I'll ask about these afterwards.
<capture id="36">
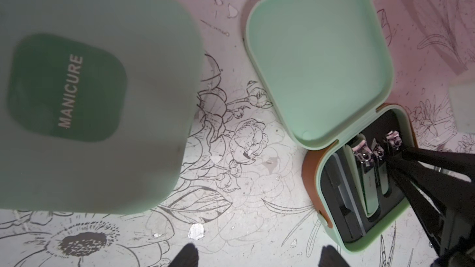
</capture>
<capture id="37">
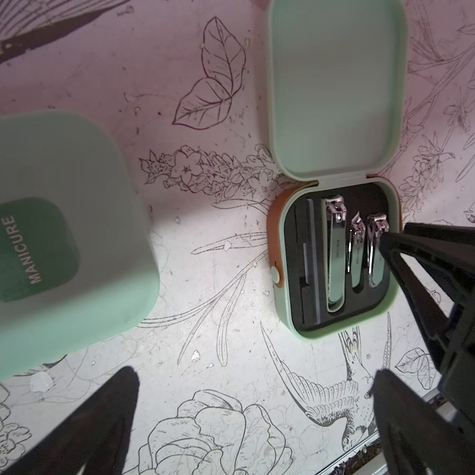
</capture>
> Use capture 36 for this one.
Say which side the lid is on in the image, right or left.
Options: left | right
right
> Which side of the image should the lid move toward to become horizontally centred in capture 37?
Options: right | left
left
